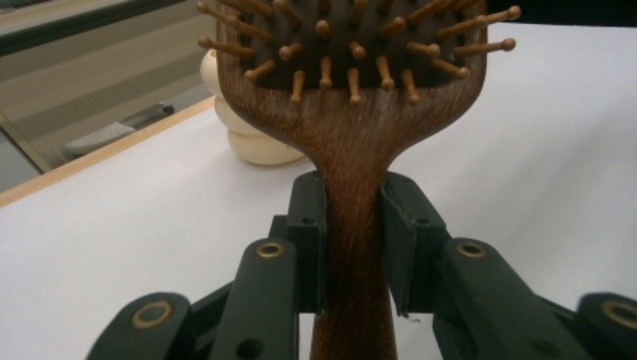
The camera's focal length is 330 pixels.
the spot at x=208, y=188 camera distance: 293 mm
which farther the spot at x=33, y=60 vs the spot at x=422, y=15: the spot at x=33, y=60
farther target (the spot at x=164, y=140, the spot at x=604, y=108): the spot at x=164, y=140
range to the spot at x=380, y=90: 78 mm
